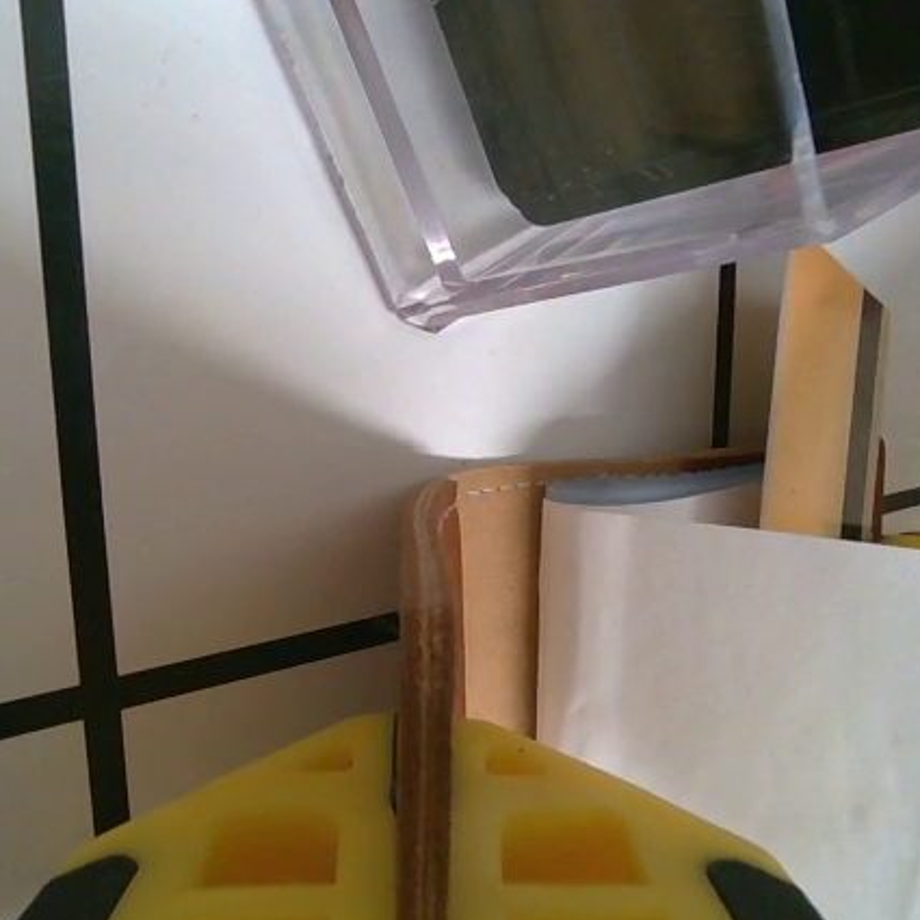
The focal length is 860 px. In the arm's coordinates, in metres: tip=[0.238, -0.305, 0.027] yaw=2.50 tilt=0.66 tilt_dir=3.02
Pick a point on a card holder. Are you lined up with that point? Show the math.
Card holder: pixel (479, 600)
Where the gripper would land if lowered vertically: (340, 700)
Gap right in the picture: about 0.019 m
Gap up in the picture: about 0.012 m
Picture right, in the arm's axes = (cos(yaw), sin(yaw)) = (cos(2.50), sin(2.50)) = (-0.801, 0.598)
Picture up, in the arm's axes = (-sin(yaw), cos(yaw)) = (-0.598, -0.801)
Move = gap right * picture right + gap up * picture up = 0.019 * (-0.801, 0.598) + 0.012 * (-0.598, -0.801) = (-0.022, 0.002) m
Target = tip + move = (0.238, -0.305) + (-0.022, 0.002) = (0.216, -0.303) m
Length of the move = sqrt((-0.022)^2 + 0.002^2) = 0.022 m
Lined up (within 0.02 m)? 0.022 >= 0.02, so no
